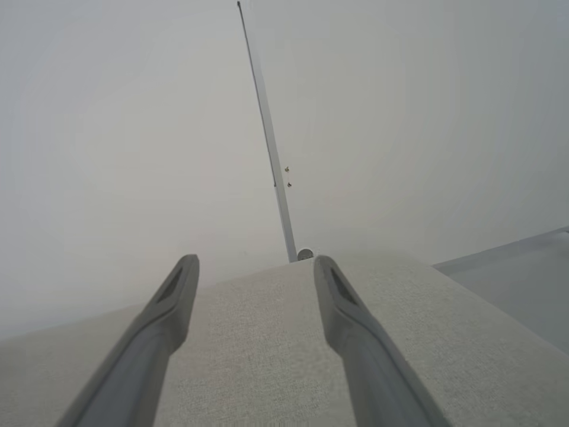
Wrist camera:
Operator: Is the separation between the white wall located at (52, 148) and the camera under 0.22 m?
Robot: No.
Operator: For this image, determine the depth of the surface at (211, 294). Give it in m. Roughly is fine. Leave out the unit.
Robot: 0.43
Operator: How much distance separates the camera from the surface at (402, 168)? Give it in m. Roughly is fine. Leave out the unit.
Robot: 0.77
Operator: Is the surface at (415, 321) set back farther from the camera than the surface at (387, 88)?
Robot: No.
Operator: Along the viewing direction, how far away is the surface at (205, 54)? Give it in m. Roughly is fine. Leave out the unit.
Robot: 0.56
